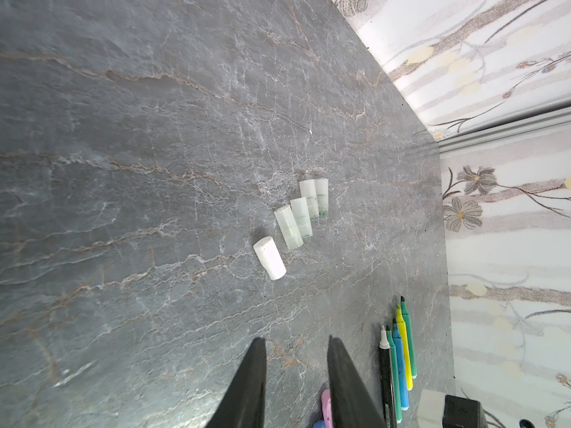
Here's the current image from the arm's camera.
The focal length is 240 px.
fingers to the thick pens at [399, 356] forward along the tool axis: 0.16 metres
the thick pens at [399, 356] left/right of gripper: Right
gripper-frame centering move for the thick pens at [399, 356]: 0.15 metres to the right and 0.25 metres down
